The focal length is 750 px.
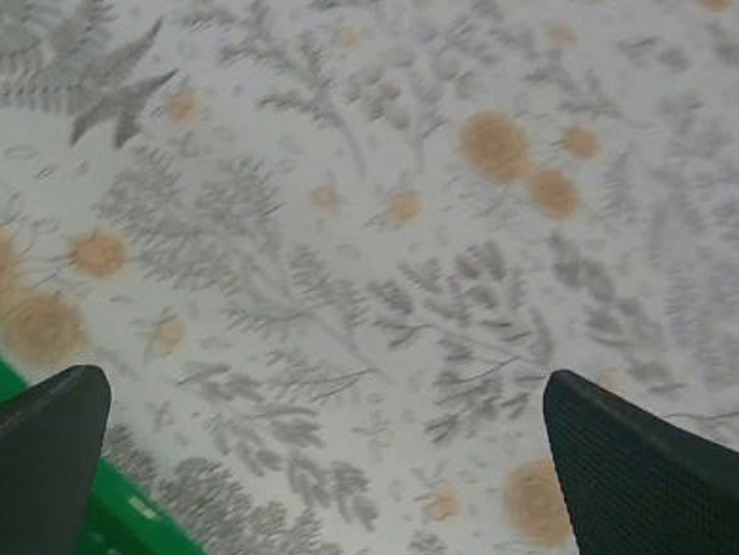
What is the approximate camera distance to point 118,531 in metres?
0.24

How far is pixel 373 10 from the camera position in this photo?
0.40 m

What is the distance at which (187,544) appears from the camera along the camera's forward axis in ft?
0.79

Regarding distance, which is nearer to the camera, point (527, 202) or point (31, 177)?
point (31, 177)

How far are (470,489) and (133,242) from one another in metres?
0.19

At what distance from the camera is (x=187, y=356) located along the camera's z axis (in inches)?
12.39

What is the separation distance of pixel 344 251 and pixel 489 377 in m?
0.09

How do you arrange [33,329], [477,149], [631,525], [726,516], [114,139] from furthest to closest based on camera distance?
[477,149], [114,139], [33,329], [631,525], [726,516]

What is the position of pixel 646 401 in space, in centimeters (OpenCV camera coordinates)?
(14.3, 6.4, 39.1)

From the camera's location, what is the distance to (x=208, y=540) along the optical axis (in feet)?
0.98

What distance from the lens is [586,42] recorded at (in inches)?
17.40

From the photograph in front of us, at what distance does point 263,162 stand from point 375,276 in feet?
0.25

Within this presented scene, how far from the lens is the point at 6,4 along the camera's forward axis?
1.074ft

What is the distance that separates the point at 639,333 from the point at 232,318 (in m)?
0.22

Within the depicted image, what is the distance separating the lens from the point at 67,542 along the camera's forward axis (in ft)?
0.41

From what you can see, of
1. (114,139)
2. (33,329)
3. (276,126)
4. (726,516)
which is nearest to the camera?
(726,516)

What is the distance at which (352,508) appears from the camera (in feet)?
1.06

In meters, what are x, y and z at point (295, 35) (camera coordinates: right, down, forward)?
(-0.037, -0.121, 0.375)

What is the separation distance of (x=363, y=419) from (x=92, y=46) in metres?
0.21

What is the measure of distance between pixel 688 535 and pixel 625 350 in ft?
1.04

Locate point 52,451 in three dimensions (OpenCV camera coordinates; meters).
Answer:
(-0.052, 0.029, 0.119)

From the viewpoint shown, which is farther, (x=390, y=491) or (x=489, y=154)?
(x=489, y=154)

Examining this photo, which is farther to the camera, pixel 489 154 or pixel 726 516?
pixel 489 154
